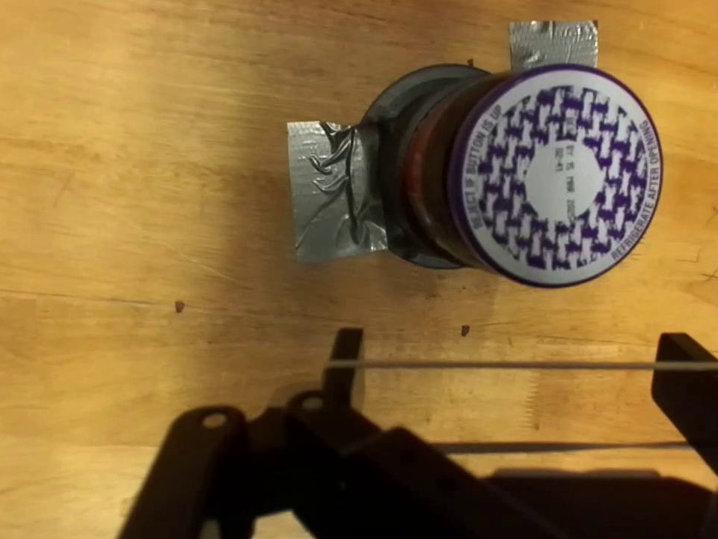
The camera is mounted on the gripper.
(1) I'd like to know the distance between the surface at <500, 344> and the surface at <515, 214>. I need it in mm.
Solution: 167 mm
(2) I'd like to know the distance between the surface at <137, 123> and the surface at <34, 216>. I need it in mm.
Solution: 66 mm
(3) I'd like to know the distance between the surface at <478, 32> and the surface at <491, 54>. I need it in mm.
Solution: 13 mm
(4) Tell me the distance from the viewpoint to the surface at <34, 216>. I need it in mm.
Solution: 275 mm
